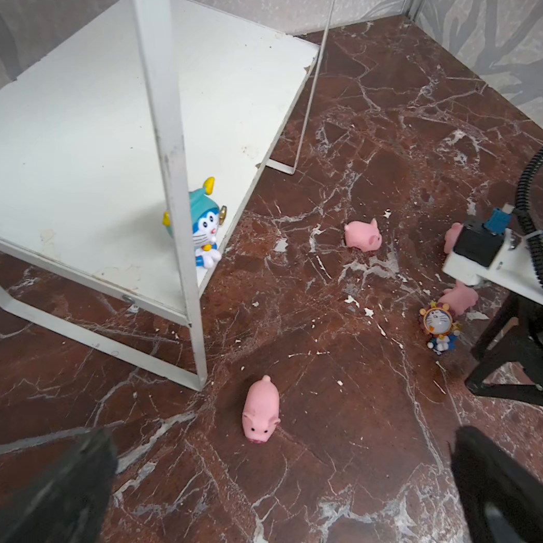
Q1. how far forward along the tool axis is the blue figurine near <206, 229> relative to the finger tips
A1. ~4.1 in

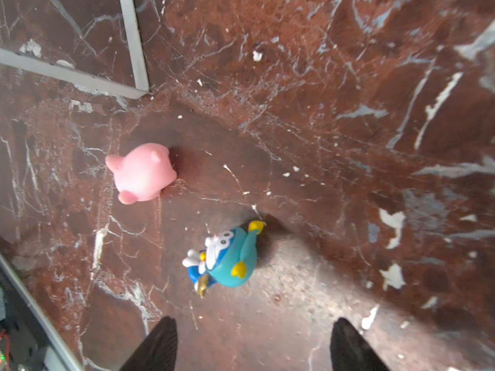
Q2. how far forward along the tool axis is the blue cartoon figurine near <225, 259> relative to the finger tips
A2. ~1.5 in

